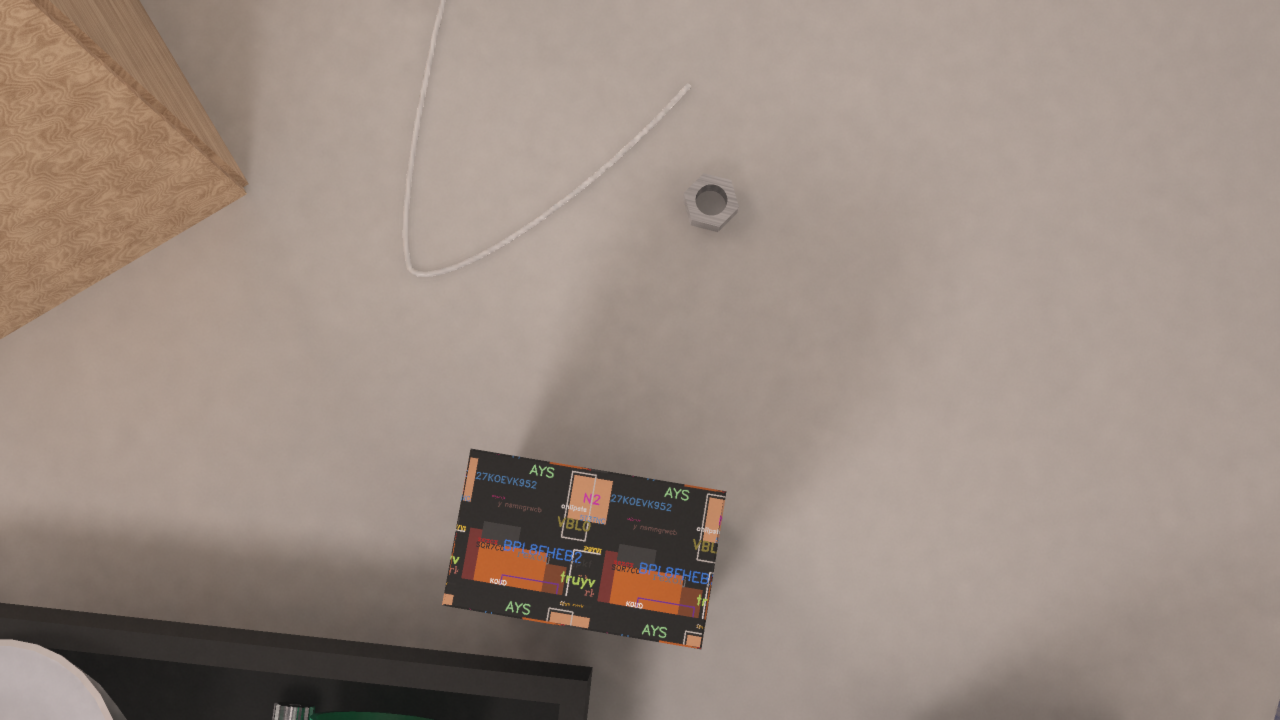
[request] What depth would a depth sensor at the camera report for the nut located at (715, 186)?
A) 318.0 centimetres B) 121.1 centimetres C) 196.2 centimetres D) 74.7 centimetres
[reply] D
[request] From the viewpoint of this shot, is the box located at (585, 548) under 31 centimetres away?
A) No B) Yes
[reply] A
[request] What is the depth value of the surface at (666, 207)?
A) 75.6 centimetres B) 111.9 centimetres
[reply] A
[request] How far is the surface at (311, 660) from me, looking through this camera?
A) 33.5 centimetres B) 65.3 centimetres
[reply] B
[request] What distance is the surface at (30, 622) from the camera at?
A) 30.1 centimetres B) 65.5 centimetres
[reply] B
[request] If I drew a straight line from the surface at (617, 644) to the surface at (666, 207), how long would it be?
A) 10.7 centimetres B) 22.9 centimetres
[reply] B
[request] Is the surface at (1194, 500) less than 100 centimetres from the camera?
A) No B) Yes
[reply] B
